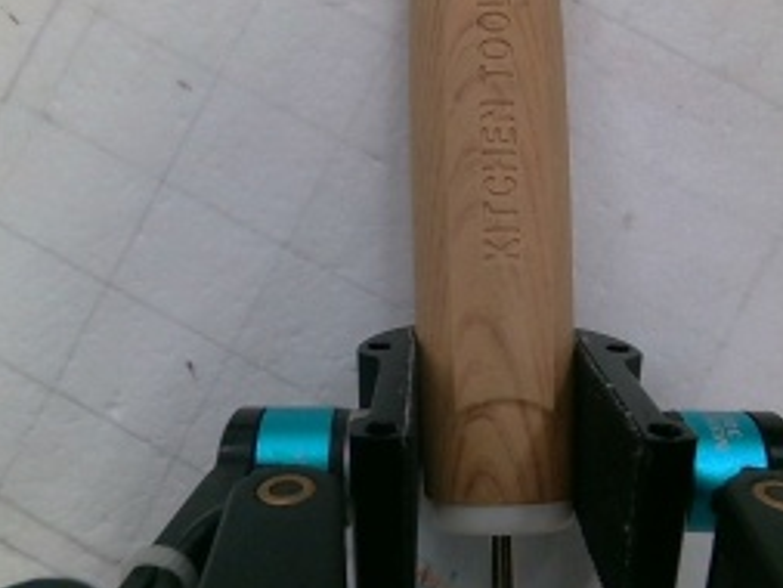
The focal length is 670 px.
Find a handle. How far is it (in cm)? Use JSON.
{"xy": [493, 242], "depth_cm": 8.0}
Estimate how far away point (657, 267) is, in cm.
11.0
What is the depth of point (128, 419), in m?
0.110
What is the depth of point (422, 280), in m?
0.085
